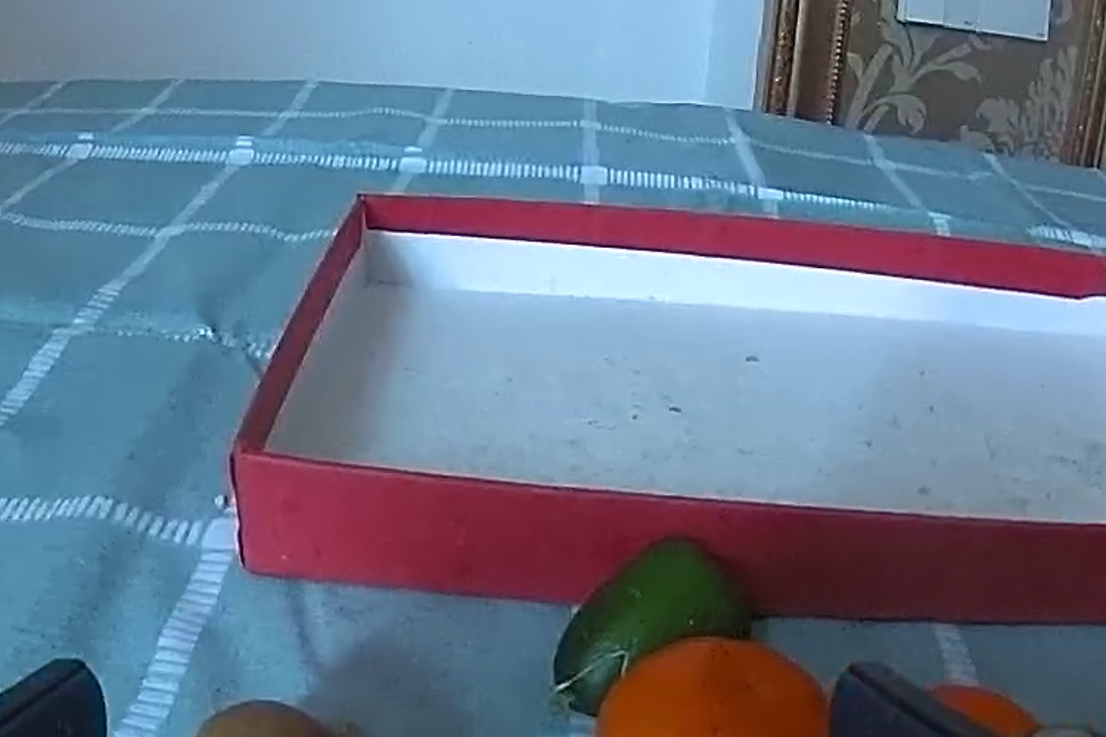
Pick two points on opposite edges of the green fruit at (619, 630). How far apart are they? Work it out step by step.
Real span ~ 4.0 cm
Edges: (553, 665), (726, 576)
Span in the image = sqrt((726 - 553)**2 + (665 - 576)**2) = 195 px
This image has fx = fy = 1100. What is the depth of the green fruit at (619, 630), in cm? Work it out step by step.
Depth = focal length * real span / span in the image = 1100 * 4.0 / 195 = 22.6 cm
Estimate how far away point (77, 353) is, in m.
0.353
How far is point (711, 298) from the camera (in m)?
0.401
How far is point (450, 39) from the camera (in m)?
0.909
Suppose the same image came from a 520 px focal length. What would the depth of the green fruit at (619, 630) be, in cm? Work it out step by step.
Depth = focal length * real span / span in the image = 520 * 4.0 / 195 = 10.7 cm
